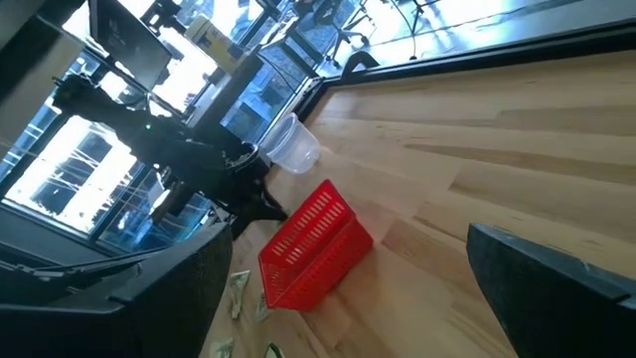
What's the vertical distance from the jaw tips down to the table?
approx. 20.5 centimeters
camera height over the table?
approx. 27.5 centimeters
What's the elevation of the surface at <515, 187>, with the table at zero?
approx. 0.0 centimeters
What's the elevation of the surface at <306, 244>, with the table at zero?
approx. 1.6 centimeters
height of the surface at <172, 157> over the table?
approx. 22.1 centimeters
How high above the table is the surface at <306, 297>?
approx. 2.6 centimeters
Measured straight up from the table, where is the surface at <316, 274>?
approx. 4.2 centimeters
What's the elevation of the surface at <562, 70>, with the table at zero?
approx. 0.0 centimeters
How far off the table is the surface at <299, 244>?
approx. 2.3 centimeters
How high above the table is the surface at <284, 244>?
approx. 3.9 centimeters
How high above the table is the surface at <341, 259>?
approx. 2.8 centimeters
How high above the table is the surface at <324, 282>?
approx. 2.2 centimeters
